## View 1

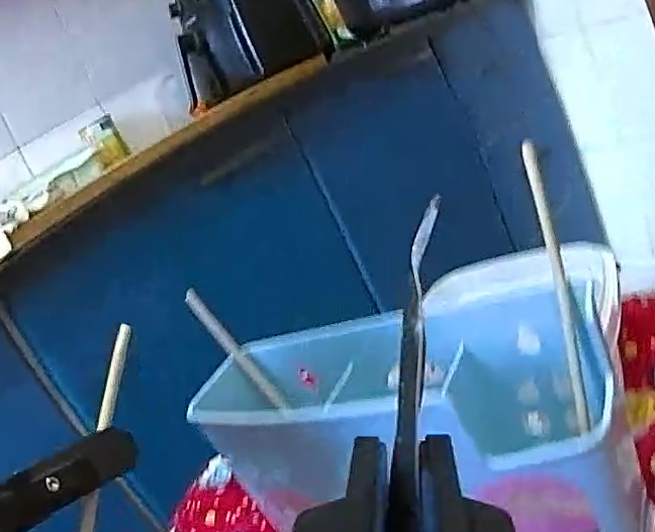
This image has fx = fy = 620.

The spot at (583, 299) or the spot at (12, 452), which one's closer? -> spot at (583, 299)
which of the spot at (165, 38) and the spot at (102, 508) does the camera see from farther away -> spot at (165, 38)
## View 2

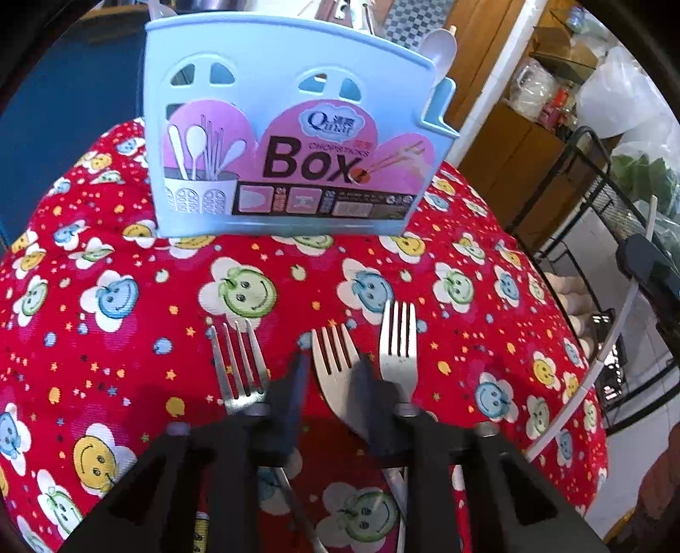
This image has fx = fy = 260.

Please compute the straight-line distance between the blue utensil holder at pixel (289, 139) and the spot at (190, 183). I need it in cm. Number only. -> 5.8
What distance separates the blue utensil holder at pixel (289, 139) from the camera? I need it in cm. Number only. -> 11.1
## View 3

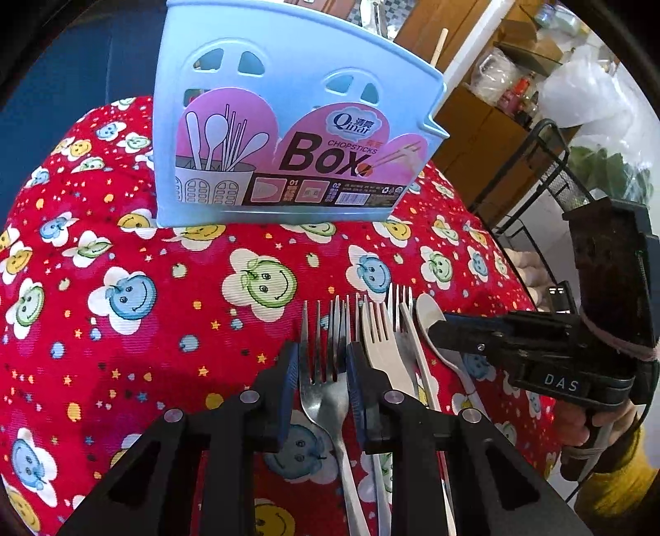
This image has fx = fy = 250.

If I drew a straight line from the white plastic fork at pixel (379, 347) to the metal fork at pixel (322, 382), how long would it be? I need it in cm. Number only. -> 4.0
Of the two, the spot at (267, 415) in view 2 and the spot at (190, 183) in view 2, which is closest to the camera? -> spot at (267, 415) in view 2
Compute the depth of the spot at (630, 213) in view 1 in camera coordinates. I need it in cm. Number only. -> 142.6
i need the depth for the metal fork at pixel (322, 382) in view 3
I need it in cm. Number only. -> 11.9
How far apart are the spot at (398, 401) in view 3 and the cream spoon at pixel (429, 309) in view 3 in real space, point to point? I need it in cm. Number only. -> 10.8
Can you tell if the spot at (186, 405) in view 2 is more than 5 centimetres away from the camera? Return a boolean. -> true
